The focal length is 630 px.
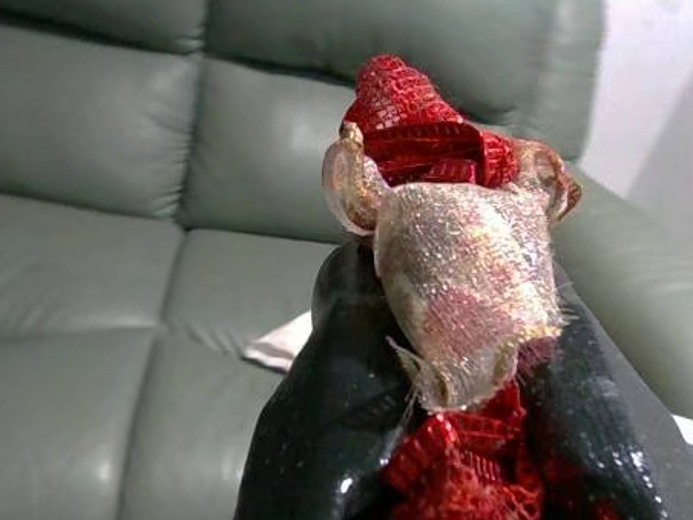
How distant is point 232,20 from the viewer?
2.868ft

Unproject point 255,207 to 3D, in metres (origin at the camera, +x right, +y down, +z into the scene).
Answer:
(-0.129, -0.075, 0.906)

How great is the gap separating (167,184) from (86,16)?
25.1 cm

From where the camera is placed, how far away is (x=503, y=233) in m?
0.062

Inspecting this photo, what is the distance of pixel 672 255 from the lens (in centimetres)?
84.7

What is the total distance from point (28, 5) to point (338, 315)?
958 millimetres

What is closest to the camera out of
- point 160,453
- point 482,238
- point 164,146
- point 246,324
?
point 482,238

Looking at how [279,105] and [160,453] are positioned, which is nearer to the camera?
[160,453]

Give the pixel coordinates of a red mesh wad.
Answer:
(465, 514)

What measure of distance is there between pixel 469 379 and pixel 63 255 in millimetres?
812

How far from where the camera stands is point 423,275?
0.205 feet

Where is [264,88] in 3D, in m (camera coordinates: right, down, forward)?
(-0.119, -0.250, 0.906)

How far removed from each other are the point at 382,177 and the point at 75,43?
3.034 feet

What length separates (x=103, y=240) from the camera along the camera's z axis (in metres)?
0.830

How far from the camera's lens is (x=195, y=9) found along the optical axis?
86.9cm

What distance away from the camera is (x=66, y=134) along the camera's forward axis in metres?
0.859

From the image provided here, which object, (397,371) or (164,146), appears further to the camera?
(164,146)

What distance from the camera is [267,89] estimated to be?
907mm
